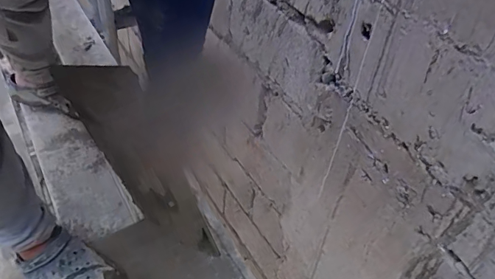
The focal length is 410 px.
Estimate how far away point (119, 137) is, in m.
0.586
